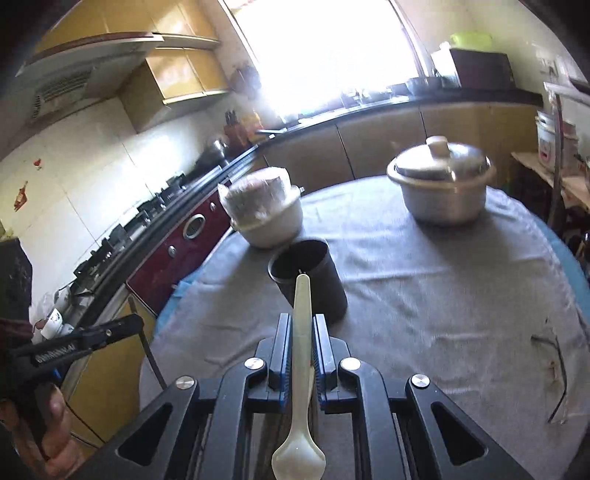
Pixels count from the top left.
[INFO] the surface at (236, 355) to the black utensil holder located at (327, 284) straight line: 19.0 cm.
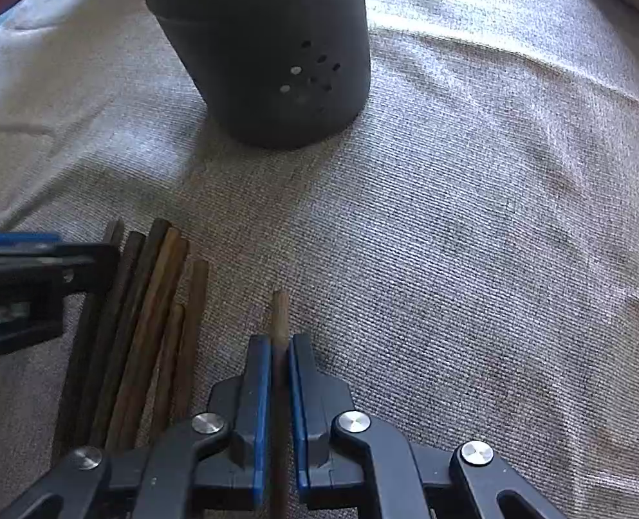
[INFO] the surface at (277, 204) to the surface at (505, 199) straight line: 8.9 cm.
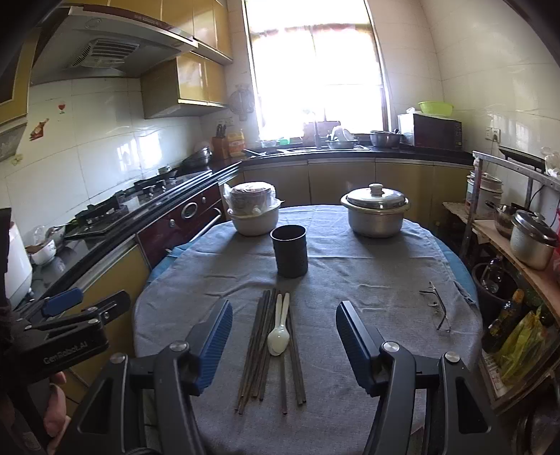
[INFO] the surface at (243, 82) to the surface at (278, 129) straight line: 56.3 cm.
